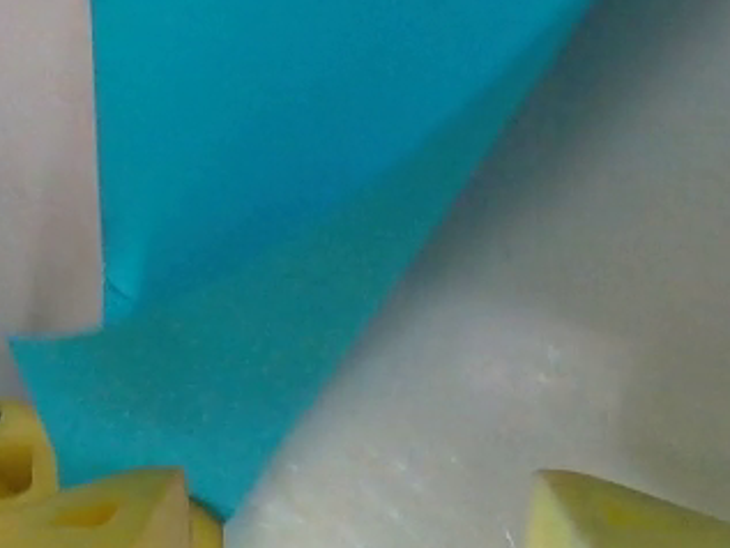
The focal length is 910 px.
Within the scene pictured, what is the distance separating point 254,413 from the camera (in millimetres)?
138

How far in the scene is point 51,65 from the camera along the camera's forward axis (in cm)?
14.2

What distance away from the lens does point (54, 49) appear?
140mm

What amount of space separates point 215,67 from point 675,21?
0.202 ft

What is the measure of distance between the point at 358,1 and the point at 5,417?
9.1cm

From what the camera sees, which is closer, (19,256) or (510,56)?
(510,56)

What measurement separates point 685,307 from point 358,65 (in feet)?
0.149

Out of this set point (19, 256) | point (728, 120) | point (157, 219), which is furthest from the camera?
point (19, 256)

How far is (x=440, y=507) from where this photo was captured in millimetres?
123

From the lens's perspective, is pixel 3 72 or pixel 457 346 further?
pixel 3 72

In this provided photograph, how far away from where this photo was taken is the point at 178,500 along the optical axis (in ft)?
0.299

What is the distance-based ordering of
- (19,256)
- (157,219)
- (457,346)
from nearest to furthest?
1. (457,346)
2. (157,219)
3. (19,256)

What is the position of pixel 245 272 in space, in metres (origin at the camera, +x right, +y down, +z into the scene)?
(-0.017, 0.000, 0.129)

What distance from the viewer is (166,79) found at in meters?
0.126

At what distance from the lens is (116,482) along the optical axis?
0.088 m

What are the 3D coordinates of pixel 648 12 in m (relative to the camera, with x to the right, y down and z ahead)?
(0.027, -0.025, 0.084)

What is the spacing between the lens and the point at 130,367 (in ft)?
0.490

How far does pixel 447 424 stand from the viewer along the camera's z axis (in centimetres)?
11.7

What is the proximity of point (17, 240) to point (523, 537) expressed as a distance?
105mm

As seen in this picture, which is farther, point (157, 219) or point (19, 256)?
point (19, 256)

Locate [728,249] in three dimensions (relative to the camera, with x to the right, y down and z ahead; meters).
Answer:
(0.035, -0.002, 0.088)

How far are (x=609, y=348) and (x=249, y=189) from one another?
0.052m
